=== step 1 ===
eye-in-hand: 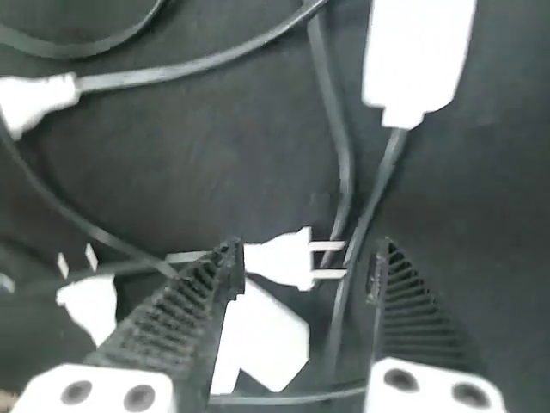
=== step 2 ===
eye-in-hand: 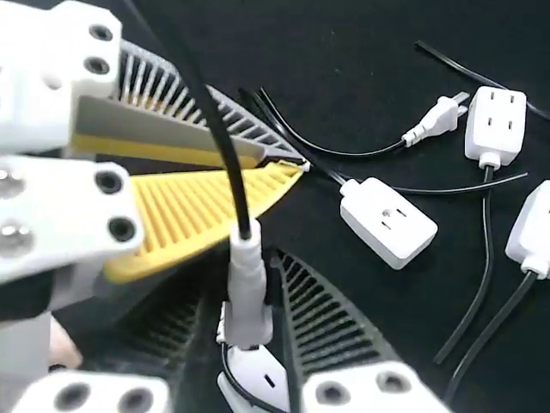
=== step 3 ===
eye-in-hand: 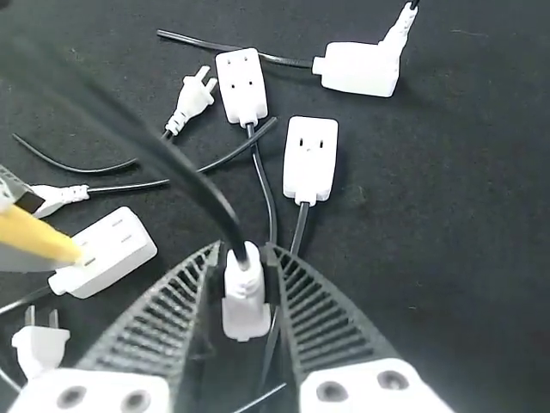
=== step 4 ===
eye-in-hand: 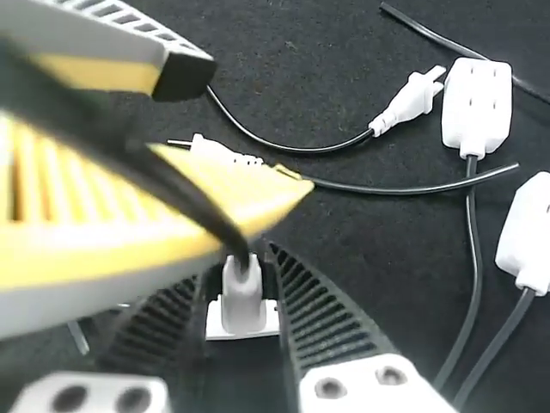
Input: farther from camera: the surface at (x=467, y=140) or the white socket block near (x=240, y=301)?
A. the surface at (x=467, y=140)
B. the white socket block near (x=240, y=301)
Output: A
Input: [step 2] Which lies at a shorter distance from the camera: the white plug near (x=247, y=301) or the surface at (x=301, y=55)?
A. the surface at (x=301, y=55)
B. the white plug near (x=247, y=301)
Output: B
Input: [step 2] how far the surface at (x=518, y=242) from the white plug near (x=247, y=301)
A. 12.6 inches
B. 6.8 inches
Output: B
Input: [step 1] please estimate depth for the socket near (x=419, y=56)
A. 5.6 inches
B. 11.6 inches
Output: A
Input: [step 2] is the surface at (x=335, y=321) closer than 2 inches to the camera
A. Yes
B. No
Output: B
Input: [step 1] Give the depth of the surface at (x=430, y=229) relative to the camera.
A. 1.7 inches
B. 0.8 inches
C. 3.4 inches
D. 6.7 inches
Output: D
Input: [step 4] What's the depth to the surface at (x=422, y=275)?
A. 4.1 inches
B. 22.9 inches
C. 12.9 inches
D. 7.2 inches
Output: D
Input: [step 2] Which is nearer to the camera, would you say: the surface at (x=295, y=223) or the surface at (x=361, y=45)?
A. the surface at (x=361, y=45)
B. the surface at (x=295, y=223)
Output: B
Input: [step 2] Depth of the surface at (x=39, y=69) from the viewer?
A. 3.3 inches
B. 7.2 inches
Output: A
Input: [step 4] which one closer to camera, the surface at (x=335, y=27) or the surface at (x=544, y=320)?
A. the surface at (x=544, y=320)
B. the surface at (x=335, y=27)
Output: A
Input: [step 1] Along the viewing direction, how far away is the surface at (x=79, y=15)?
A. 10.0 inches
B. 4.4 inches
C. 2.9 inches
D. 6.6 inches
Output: D
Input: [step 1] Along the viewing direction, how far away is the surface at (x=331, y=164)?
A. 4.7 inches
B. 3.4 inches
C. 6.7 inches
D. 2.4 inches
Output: C
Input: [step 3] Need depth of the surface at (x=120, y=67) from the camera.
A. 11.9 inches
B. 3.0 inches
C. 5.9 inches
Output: A
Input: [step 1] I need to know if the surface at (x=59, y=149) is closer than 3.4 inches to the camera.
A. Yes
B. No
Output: B
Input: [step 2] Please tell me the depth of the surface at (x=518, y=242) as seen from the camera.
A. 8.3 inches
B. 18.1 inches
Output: A
